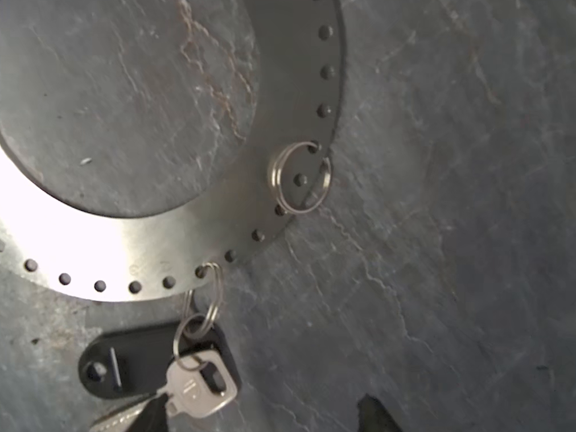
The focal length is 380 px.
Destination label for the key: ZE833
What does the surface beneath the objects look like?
It is a dark grey, stone-like surface with lighter veins and some brownish streaks.
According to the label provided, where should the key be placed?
The key should be placed at ZE833.
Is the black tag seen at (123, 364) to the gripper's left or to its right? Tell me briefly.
The black tag seen at (123, 364)? left.
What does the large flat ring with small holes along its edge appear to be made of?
It appears to be made of metal.
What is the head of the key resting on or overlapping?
The black tag
